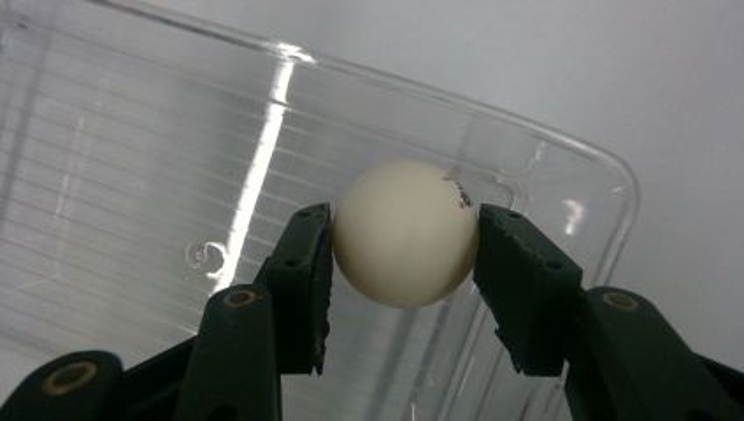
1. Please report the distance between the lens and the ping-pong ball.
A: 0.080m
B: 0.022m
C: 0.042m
A
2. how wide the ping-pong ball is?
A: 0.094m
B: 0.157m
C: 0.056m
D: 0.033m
D
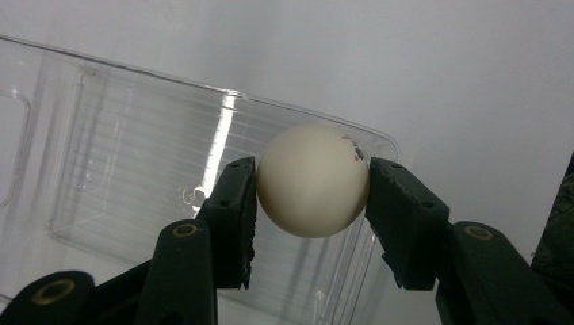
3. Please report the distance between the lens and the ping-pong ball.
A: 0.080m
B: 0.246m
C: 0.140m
A
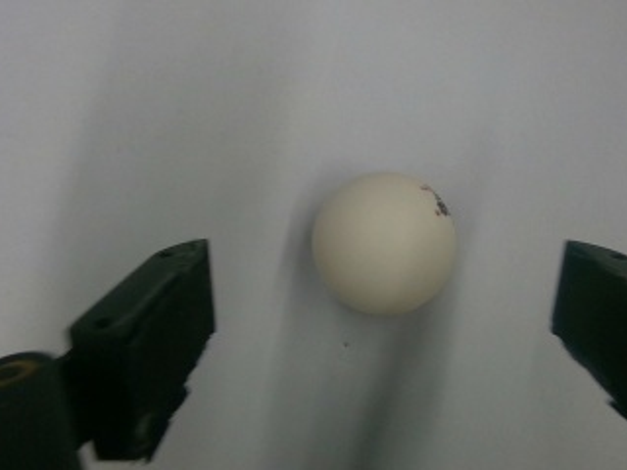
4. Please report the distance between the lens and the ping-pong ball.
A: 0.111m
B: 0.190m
A
